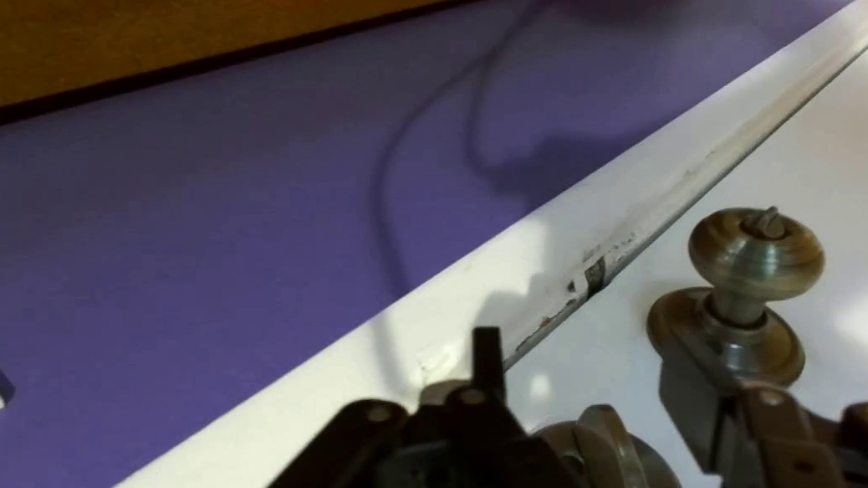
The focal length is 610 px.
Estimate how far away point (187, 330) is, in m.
0.276
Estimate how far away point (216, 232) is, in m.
0.332
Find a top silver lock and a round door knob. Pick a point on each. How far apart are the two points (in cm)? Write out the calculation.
Top silver lock: at (614, 461), depth ~ 19.6 cm
Round door knob: at (752, 259), depth ~ 23.9 cm
Difference across the image ~ 9.3 cm
Depth difference = 23.9 - 19.6 = 4.3 cm
Distance = sqrt(difference across the image**2 + depth difference**2) = sqrt(9.3**2 + 4.3**2) = 10.2 cm
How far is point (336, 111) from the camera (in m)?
0.447
